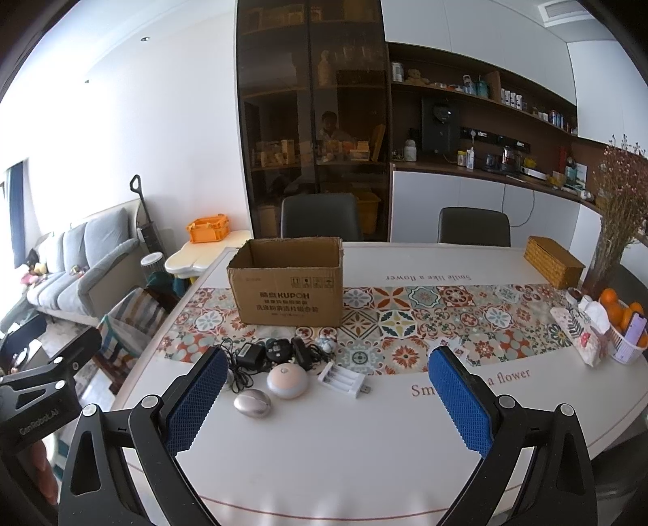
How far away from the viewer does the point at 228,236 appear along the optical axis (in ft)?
5.816

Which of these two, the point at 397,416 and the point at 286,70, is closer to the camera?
the point at 397,416

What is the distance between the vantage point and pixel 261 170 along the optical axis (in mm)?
1364

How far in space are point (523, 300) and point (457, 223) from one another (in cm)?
43.8

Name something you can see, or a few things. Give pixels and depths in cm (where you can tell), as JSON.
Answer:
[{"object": "woven wicker box", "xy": [553, 261]}, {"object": "white four-slot battery charger", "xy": [342, 380], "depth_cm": 41.5}, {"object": "black plug", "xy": [278, 349], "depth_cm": 45.8}, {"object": "patterned tile-print runner", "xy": [425, 320], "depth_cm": 54.7}]

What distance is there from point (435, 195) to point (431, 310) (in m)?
0.905

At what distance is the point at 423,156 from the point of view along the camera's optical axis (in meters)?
1.423

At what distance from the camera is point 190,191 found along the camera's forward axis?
1725mm

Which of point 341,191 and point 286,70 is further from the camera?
point 341,191

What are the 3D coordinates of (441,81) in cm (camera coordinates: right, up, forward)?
(75.1, 131.2, 113.7)

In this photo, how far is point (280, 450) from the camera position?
12.12 inches

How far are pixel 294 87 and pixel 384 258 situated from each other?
1.085 meters

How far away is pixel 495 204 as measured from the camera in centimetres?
119.2

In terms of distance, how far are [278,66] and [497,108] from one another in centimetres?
147.2

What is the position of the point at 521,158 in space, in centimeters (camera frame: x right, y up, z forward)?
(141.0, 87.9, 124.4)

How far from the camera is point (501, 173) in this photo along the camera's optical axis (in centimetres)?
123.5

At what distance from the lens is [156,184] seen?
1685 mm

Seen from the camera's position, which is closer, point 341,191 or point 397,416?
point 397,416
